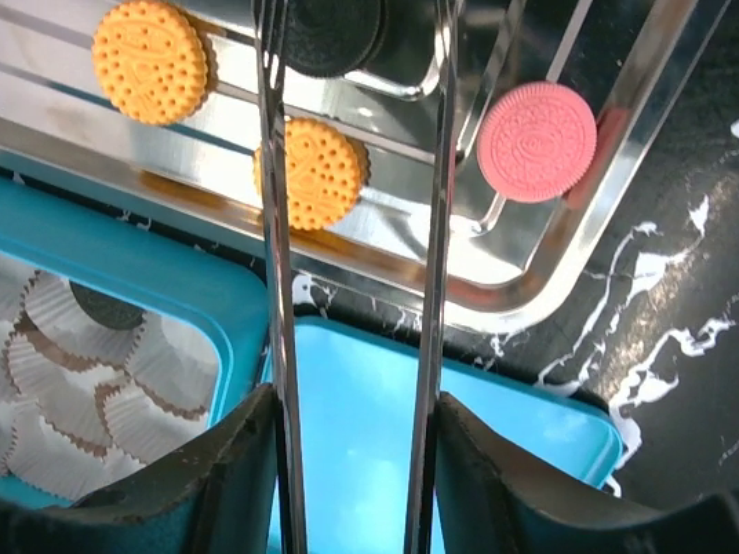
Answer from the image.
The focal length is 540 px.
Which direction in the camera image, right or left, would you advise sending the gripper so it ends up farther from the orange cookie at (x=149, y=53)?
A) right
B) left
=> A)
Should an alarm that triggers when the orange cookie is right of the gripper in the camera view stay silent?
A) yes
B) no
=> A)
